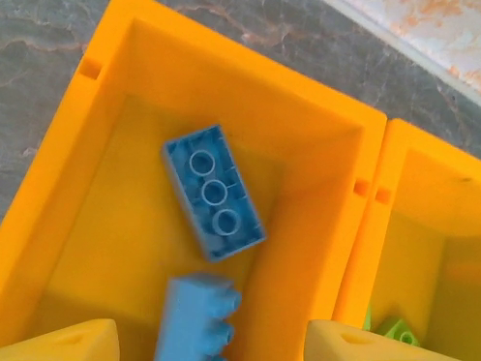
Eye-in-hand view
### Shifting the lime green lego at (x=395, y=328) which way, left or right in the camera view, would widen the horizontal gap between it and the blue lego at (x=195, y=335)?
right

### To crop the lime green lego at (x=395, y=328) out of this picture while leaving the blue lego at (x=195, y=335) in, which edge, left or right, should the crop come from?
right

